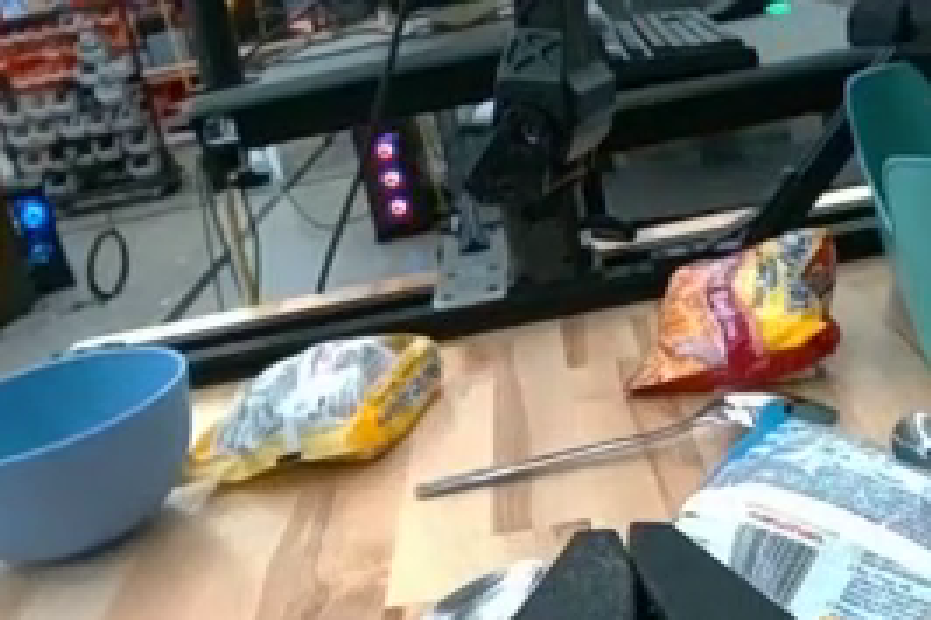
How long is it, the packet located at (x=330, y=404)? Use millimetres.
122 mm
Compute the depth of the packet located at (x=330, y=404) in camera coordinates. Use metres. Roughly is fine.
0.57 m
